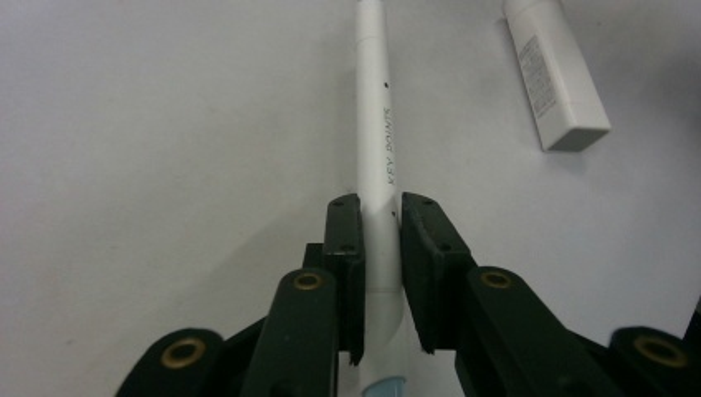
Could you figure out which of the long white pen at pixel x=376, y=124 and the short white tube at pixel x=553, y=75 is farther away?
The short white tube

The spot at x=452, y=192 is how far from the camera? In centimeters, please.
Approximately 14.4 cm

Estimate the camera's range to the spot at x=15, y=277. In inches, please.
Approximately 4.4 in

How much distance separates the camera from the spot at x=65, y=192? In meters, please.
Approximately 0.124 m

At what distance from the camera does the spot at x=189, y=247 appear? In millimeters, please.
Approximately 122 mm

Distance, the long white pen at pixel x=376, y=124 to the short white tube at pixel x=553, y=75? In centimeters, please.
Approximately 10.1 cm

